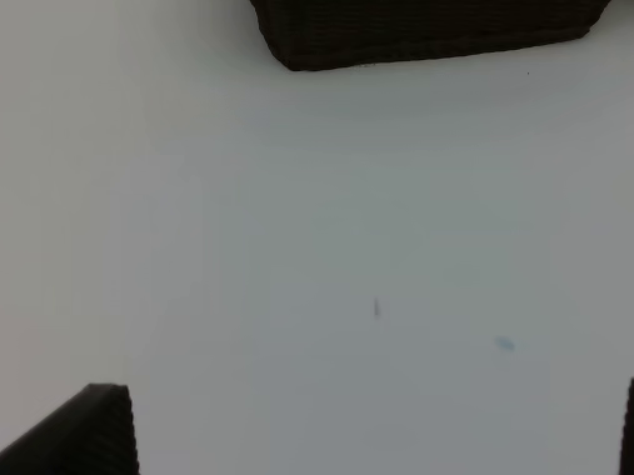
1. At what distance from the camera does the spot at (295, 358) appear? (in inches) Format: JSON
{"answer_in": 15.9}
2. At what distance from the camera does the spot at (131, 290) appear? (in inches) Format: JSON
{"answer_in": 16.9}
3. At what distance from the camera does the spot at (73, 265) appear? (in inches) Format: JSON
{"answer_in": 17.3}
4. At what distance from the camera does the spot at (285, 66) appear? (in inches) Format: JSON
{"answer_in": 20.7}
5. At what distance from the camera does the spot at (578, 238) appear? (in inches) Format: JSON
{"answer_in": 17.4}
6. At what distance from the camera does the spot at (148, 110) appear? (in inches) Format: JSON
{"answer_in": 19.9}
